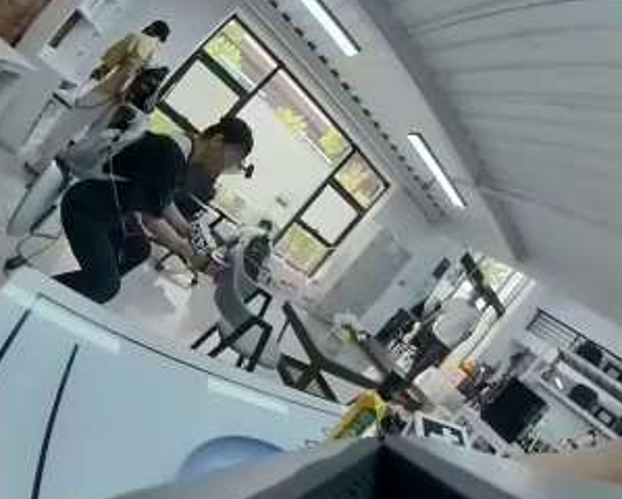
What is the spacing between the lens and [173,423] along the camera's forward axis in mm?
377

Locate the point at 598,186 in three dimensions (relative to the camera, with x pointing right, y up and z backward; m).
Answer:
(2.234, 0.587, -1.866)

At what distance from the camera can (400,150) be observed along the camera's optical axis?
4.47 meters

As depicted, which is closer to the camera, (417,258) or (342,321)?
(342,321)

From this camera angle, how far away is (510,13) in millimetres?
1477

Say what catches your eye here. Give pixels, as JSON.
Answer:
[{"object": "plate", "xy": [231, 458]}]

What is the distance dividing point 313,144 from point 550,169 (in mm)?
3111

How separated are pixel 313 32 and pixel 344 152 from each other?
1692 millimetres

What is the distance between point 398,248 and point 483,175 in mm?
1626

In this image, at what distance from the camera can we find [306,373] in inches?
59.50

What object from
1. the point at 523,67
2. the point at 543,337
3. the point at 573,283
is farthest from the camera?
the point at 543,337

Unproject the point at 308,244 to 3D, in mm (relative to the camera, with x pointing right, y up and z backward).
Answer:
(-34, 78, -4620)

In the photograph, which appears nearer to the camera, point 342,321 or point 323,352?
point 323,352

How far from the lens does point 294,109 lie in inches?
169.05

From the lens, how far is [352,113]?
4.27 meters

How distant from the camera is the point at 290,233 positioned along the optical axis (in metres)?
4.58

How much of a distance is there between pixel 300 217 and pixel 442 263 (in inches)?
87.17

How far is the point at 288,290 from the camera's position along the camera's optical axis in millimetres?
4383
